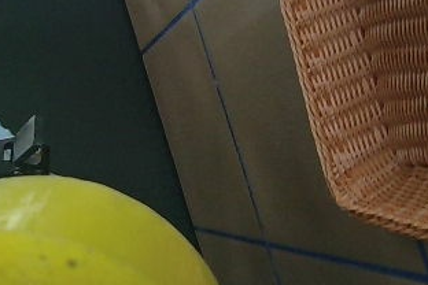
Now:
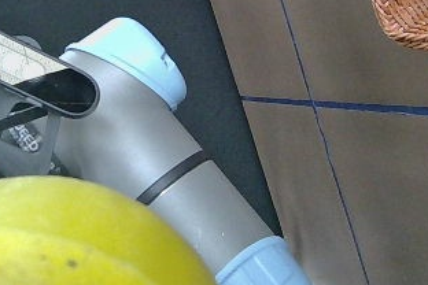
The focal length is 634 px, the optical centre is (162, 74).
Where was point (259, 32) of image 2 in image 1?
[214, 168]
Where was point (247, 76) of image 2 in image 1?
[201, 208]
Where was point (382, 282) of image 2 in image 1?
out of view
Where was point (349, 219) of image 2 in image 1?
out of view
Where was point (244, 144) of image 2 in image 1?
hidden
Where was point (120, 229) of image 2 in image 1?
on the gripper
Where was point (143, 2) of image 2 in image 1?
[99, 131]
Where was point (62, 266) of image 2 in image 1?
moved
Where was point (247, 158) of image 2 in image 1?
out of view
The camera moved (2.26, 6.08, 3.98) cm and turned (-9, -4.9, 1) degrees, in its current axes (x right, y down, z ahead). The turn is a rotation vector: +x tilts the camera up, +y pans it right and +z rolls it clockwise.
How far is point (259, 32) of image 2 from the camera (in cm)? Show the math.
Match in image 1: (214, 168)
Lens distortion: small
Corrected for the turn = (214, 168) rotated by (9, 4.9, -1) degrees = (269, 67)
Shift in y = 67 - 32 = 35 px
Pixels from centre = 67 - 74 = -7 px
Depth = (focal length * move down - pixels from centre * move ahead) / shift = (634 * 6.08 - (-7) * 3.98) / 35 = (3854.72 - (-27.86)) / 35 = 3882.58 / 35 = 110.9 cm
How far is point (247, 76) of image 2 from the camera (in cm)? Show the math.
Match in image 1: (201, 208)
Lens distortion: small
Corrected for the turn = (201, 208) rotated by (9, 4.9, -1) degrees = (256, 106)
Shift in y = 106 - 76 = 30 px
Pixels from centre = 106 - 74 = 32 px
Depth = (focal length * move down - pixels from centre * move ahead) / shift = (634 * 6.08 - 32 * 3.98) / 30 = (3854.72 - 127.36) / 30 = 3727.36 / 30 = 124.2 cm
